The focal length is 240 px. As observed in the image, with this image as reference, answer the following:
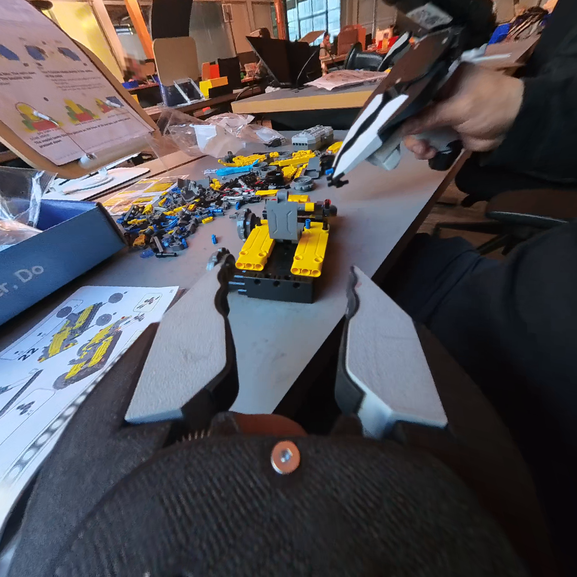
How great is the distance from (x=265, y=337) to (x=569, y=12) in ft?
4.604

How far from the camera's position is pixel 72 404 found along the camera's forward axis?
0.511 feet

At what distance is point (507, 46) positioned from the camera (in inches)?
33.76

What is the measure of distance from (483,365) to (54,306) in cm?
38.2

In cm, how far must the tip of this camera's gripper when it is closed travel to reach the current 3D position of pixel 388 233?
16.4

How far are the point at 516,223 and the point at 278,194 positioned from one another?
1.180ft

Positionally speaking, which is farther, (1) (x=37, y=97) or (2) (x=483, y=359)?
(1) (x=37, y=97)

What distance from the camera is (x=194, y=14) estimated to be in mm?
4968

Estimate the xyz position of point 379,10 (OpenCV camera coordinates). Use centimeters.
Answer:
(183.7, -564.6, 490.9)

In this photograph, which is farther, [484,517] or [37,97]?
[37,97]

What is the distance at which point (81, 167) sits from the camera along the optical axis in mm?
439

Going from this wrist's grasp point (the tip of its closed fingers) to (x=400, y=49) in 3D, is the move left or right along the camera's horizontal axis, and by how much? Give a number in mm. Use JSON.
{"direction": "right", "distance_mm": 325}

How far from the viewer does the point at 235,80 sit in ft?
12.576

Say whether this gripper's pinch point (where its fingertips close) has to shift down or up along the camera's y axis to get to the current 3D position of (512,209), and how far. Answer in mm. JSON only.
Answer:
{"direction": "up", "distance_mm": 94}

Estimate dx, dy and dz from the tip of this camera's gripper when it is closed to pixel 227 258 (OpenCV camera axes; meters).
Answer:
(-0.053, -0.011, 0.058)

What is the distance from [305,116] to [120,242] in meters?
0.683

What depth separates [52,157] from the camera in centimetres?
40.4

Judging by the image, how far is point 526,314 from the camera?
0.150 m

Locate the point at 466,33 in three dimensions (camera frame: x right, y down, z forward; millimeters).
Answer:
(163, -233, 221)

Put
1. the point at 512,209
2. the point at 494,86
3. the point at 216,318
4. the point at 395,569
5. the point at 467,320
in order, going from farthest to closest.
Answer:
the point at 512,209 → the point at 494,86 → the point at 467,320 → the point at 216,318 → the point at 395,569

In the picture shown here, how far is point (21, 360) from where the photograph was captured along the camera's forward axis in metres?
0.194

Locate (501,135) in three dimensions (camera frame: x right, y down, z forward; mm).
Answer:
(234, -168, 266)

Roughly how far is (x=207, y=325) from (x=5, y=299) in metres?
0.264

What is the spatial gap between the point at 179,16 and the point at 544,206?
7.278ft

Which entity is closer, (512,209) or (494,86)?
(494,86)

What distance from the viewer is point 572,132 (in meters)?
0.243

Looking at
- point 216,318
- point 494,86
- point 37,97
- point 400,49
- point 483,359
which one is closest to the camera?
point 216,318
